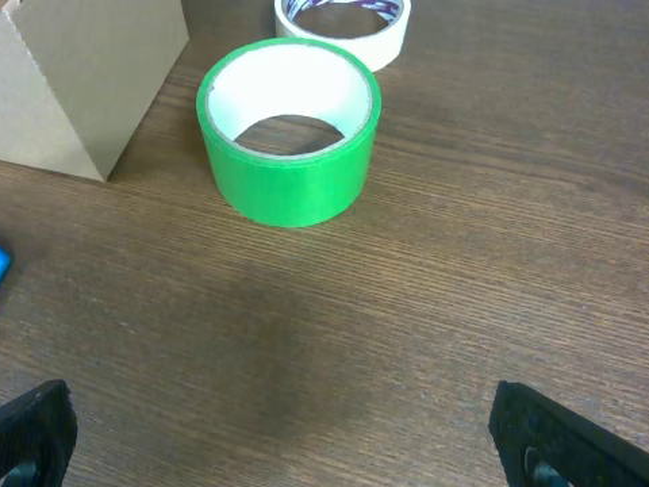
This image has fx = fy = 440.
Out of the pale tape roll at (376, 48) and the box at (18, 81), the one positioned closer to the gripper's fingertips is the box.
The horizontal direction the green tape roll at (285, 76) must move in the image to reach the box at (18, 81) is left.
